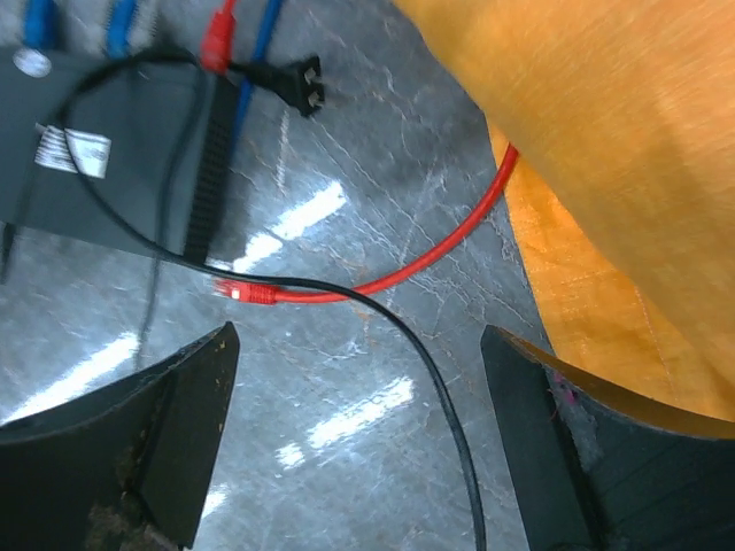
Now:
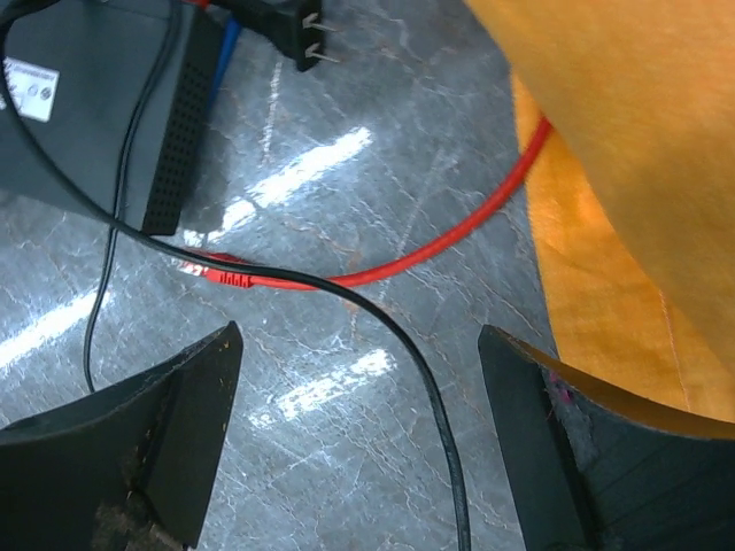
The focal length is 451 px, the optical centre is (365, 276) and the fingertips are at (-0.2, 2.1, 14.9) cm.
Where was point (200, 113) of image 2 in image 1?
[224, 159]
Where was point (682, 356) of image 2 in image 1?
[658, 333]
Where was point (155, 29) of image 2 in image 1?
[185, 95]
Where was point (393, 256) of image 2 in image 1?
[396, 267]
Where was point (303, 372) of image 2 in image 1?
[325, 377]
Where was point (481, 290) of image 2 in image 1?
[476, 291]
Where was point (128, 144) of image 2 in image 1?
[166, 189]
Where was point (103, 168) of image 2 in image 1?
[146, 211]
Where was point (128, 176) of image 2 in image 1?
[167, 216]
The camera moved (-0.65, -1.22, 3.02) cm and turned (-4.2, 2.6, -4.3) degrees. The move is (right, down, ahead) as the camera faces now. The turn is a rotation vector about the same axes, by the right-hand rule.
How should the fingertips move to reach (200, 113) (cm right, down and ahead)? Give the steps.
Match in image 1: (224, 159)
Lens distortion: small
Corrected for the turn = (224, 159) rotated by (4.2, -2.6, 4.3) degrees = (208, 109)
Parallax in x = 208 - 200 = 8 px, too small to triangulate
Estimated depth: about 20.8 cm
Right of the camera = (x - centre x) * depth / focal length = (200 - 365) * 20.8 / 451 = -7.6 cm
Down from the camera = (y - centre y) * depth / focal length = (113 - 276) * 20.8 / 451 = -7.5 cm
Offset = (right, down, depth) - fingertips = (-7.6, -7.5, 20.8) - (-0.2, 2.1, 14.9) = (-7.4, -9.6, 5.9) cm
Between the fingers? no
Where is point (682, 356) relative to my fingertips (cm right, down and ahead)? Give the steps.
Match in image 1: (658, 333)
Lens distortion: small
Corrected for the turn = (658, 333) rotated by (4.2, -2.6, 4.3) degrees = (624, 319)
Parallax in x = 624 - 682 = -58 px
Pixels from centre = 624 - 365 = 259 px
Depth = (focal length * move right - pixels from centre * move ahead) / parallax = (451 * (-0.65) - 259 * 3.02) / (-58) = (-293.15 - 782.18) / (-58) = -1075.33 / (-58) = 18.5 cm
Right of the camera: about 13.2 cm
Down from the camera: about 3.3 cm
Offset = (right, down, depth) - fingertips = (13.2, 3.3, 18.5) - (-0.2, 2.1, 14.9) = (13.4, 1.2, 3.6) cm
Between the fingers? no
